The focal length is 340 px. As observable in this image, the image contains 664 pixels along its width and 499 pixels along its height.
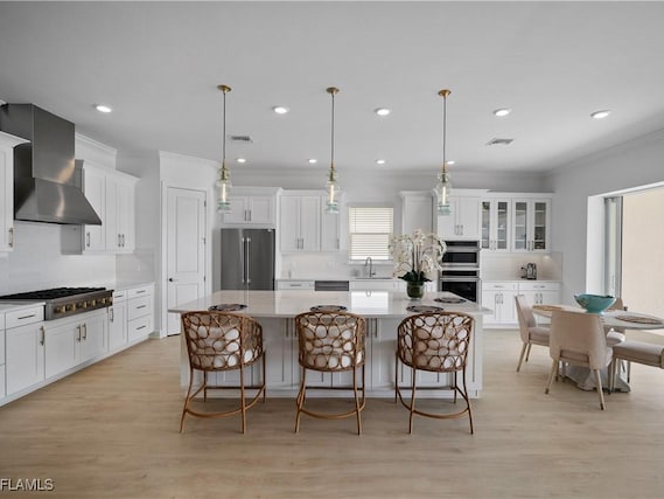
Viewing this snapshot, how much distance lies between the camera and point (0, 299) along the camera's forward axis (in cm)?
344

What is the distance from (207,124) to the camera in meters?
3.99

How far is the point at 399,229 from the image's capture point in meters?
6.26

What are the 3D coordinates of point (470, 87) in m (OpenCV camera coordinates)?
(1.20, -1.39, 2.90)

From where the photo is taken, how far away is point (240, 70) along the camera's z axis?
2.74 metres

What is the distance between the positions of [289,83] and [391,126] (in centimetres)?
145

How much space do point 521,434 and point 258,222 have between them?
15.5 feet

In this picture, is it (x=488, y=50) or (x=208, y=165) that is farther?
(x=208, y=165)

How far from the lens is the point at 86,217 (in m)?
4.16

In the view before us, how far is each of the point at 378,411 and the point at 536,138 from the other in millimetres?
3779

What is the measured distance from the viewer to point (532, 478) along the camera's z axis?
2.10 metres

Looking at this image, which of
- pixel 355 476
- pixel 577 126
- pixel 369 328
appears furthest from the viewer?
pixel 577 126

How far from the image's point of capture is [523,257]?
6.34 m

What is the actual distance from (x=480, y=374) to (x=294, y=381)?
1706mm

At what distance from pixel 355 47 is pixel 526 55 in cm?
123

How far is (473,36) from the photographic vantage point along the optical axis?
221cm

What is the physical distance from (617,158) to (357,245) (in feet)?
13.3

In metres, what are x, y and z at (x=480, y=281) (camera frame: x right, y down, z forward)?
(2.53, 0.54, 5.73)

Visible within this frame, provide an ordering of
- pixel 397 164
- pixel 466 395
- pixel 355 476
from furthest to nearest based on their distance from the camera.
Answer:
1. pixel 397 164
2. pixel 466 395
3. pixel 355 476

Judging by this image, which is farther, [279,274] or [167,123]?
[279,274]

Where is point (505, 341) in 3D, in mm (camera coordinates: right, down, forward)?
(2617, 1385, 5045)

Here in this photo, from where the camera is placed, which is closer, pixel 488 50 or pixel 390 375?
pixel 488 50

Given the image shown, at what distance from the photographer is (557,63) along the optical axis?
2.48 m
